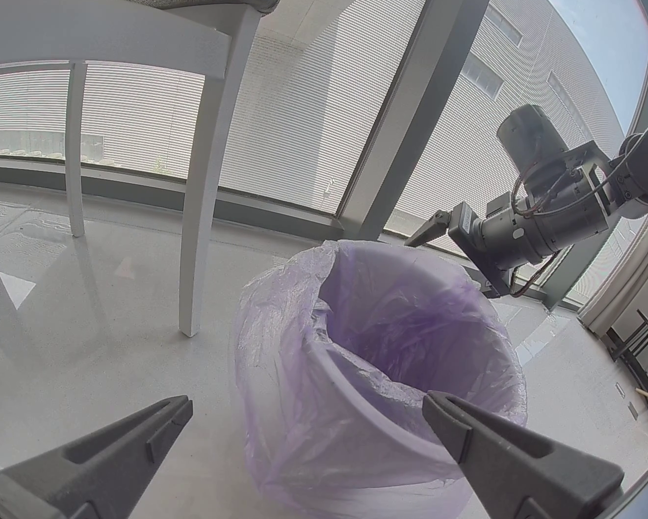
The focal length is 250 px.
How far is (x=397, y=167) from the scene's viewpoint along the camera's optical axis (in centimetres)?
58.2

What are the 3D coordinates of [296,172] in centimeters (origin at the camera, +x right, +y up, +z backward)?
(-7.6, 24.7, -69.7)

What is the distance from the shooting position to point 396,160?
57.3 centimetres

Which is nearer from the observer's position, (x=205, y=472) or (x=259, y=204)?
(x=205, y=472)

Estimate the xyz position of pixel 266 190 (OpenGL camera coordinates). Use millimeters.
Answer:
(-164, 198, -709)

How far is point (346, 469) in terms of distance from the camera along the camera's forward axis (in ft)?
0.371

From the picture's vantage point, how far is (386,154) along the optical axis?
0.597 m

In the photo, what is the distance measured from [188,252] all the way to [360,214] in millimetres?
491

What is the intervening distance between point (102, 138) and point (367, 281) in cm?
77.0

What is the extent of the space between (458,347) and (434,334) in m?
0.030

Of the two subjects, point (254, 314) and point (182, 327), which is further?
point (182, 327)

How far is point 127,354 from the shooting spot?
279 millimetres

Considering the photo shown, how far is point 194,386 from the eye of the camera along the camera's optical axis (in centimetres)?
28.9

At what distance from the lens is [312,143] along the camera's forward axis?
0.662 m

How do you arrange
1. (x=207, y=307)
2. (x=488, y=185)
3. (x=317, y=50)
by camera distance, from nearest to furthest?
(x=207, y=307) → (x=317, y=50) → (x=488, y=185)

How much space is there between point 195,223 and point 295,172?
50.3 centimetres

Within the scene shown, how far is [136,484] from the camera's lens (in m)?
0.046

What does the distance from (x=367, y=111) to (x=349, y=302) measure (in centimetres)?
59.6

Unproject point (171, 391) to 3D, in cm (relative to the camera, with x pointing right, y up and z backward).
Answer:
(-19.7, -17.2, -27.1)

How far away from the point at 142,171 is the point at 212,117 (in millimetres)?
577

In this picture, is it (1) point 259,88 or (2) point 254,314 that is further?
(1) point 259,88

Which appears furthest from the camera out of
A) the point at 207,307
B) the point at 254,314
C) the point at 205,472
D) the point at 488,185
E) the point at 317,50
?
the point at 488,185

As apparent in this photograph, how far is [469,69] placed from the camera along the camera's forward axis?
0.600 metres
